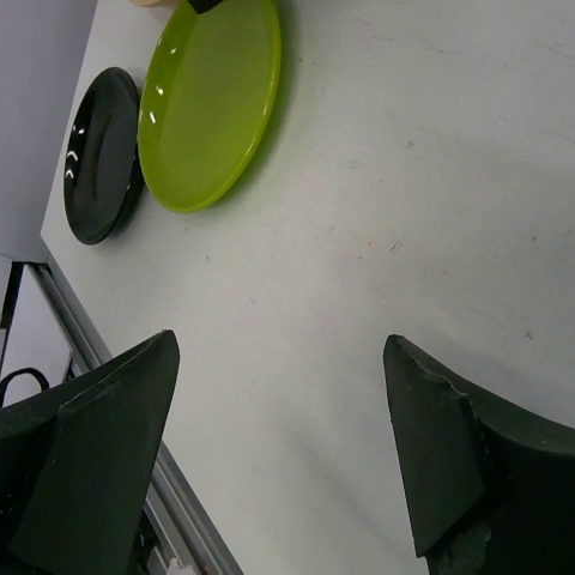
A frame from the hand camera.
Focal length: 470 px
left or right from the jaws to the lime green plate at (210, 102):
left
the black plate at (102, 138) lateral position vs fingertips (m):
0.174 left
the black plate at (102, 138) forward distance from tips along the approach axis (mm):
292
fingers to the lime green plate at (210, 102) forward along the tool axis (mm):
207
